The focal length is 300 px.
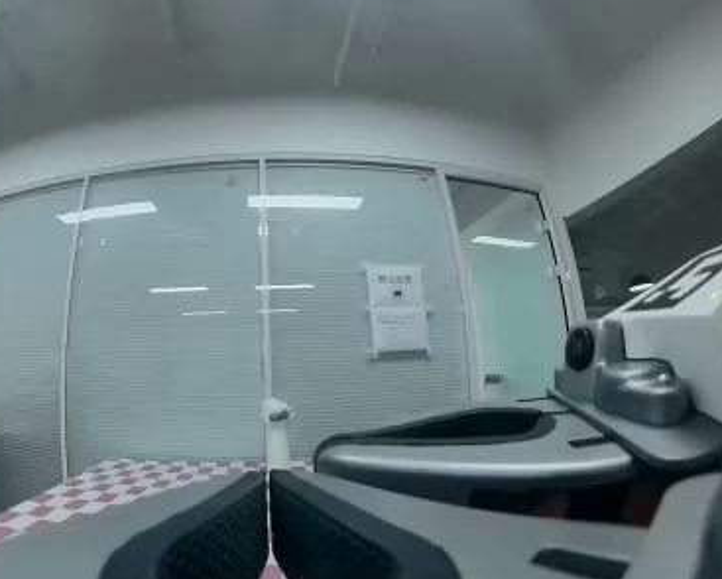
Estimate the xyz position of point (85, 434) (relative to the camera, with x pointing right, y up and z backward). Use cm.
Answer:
(-129.8, -71.8, -92.1)

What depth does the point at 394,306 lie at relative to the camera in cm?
158.4

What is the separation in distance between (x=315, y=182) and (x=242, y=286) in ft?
2.44

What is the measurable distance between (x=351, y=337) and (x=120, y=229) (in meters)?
1.38

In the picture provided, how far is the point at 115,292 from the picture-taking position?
1.16 metres

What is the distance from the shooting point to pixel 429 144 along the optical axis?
78.14 inches

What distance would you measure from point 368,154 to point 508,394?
5.342 feet

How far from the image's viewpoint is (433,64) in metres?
2.15

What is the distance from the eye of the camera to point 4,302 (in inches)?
35.13

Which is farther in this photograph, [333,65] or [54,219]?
[333,65]

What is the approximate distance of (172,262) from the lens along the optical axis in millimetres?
1294

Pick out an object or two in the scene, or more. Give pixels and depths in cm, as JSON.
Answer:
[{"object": "checked table", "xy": [111, 493], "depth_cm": 61.0}]

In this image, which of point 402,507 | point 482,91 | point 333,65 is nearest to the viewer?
point 402,507

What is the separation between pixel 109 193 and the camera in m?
1.27

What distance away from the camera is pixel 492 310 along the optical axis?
5.968ft

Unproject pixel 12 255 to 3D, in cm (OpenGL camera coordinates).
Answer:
(-199.9, 28.1, -97.0)

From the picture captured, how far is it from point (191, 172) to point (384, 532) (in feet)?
6.07

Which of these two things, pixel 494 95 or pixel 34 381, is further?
pixel 494 95
